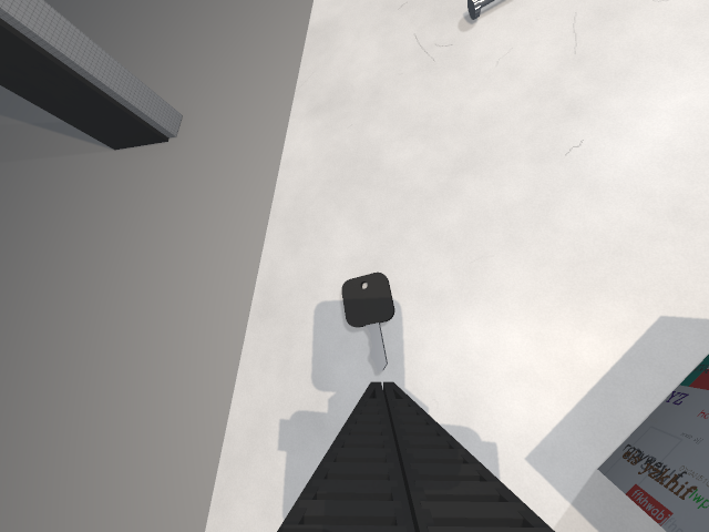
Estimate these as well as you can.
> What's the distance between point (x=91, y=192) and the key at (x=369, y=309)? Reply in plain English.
Straight line: 188.0 centimetres.
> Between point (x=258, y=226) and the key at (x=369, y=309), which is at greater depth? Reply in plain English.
Point (x=258, y=226) is further away.
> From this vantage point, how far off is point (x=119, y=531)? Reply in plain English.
Somewhere near 90.1 centimetres.
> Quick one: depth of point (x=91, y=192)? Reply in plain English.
Looks like 144.3 centimetres.
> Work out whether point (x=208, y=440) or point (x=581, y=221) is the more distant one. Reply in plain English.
Point (x=208, y=440), it's more distant.
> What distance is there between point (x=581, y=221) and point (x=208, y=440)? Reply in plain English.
Best guess: 106.9 centimetres.
